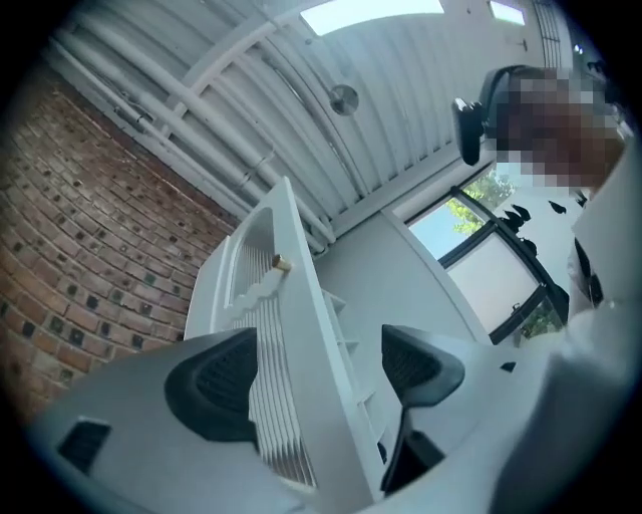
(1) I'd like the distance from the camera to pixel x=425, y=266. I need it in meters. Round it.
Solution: The depth is 1.24 metres.
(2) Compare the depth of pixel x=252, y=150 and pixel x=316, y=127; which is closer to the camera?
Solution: It's pixel x=252, y=150.
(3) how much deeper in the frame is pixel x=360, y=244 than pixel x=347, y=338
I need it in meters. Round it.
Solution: Approximately 0.62 metres.
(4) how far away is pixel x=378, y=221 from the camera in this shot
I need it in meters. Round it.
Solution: Pixel x=378, y=221 sits about 1.76 metres away.
